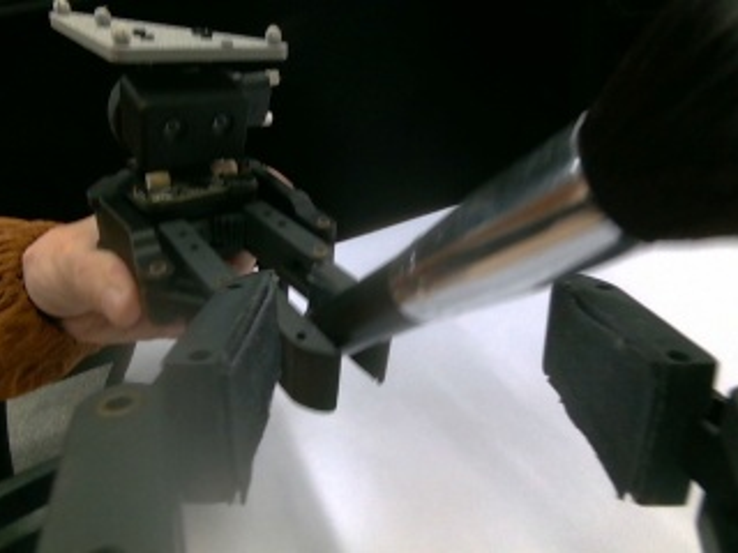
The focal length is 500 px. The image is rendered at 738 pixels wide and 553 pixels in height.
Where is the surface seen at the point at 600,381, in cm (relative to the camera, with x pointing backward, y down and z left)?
(-7.8, 1.6, -3.6)

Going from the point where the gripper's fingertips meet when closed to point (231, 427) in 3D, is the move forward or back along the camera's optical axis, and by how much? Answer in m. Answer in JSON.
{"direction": "back", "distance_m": 0.037}

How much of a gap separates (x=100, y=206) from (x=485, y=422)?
213mm

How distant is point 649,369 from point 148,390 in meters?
0.07

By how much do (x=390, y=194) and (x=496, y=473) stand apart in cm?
75.2

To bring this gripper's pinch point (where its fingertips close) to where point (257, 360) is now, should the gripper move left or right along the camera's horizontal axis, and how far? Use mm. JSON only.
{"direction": "left", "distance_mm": 28}

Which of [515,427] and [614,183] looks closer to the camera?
[614,183]

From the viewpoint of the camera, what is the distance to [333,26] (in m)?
0.81

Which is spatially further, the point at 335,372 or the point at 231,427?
the point at 335,372

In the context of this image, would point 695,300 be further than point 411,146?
No

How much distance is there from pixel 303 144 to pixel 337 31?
0.625 feet

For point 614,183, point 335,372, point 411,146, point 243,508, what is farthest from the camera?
point 411,146

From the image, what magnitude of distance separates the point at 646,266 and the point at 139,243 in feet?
1.16

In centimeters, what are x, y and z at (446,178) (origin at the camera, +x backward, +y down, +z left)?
(-96.6, -18.9, -14.8)

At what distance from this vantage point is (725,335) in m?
0.30

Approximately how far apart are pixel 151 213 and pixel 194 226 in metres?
0.02

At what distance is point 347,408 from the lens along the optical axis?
30.3 cm

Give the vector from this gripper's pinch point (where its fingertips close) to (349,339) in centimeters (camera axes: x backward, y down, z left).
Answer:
(-2.4, 1.1, 1.4)

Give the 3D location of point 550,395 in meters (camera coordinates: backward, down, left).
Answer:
(-0.282, 0.067, -0.102)

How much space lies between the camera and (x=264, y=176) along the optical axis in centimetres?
21.2

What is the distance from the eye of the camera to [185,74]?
17.9 cm

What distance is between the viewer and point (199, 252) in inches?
6.53

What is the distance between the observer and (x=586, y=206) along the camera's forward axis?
70 millimetres

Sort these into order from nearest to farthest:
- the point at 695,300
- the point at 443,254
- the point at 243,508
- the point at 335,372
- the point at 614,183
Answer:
the point at 614,183 → the point at 443,254 → the point at 335,372 → the point at 243,508 → the point at 695,300

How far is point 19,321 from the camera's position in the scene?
0.775ft

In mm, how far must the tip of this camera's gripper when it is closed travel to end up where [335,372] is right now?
34

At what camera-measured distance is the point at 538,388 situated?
28.8 cm
